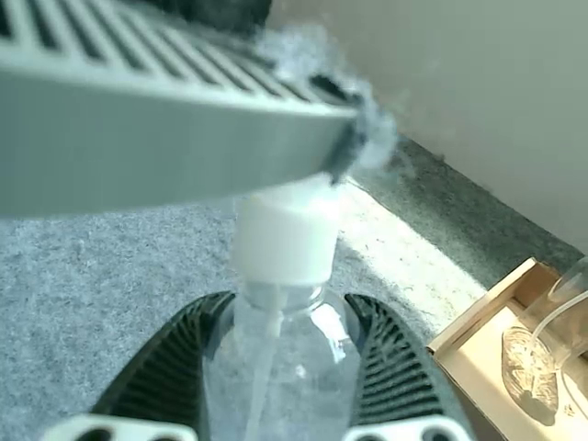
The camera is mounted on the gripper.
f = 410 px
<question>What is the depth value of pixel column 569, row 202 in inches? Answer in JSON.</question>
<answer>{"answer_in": 16.1}</answer>
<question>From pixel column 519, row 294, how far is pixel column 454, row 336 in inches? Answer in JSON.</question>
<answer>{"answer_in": 4.5}</answer>
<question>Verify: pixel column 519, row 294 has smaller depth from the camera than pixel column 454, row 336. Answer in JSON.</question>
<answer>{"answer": false}</answer>
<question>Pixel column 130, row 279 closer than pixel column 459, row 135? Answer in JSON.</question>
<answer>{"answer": true}</answer>
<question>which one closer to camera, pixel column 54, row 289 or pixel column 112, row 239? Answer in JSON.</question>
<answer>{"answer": "pixel column 54, row 289"}</answer>
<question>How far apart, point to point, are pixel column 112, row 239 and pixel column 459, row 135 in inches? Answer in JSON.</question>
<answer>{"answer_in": 14.7}</answer>
